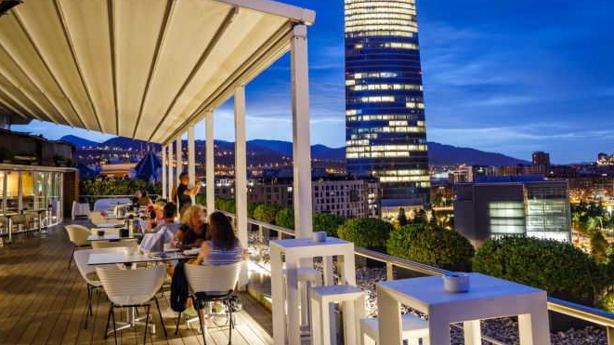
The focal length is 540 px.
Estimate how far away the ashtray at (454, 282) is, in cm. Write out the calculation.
Endpoints: (443, 282), (470, 282)
Real span ≈ 10.6 cm
Span in pixels = 470 − 443 = 27 px
Depth = focal length × real span / span in pixels = 540 × 10.6 / 27 = 212.0 cm
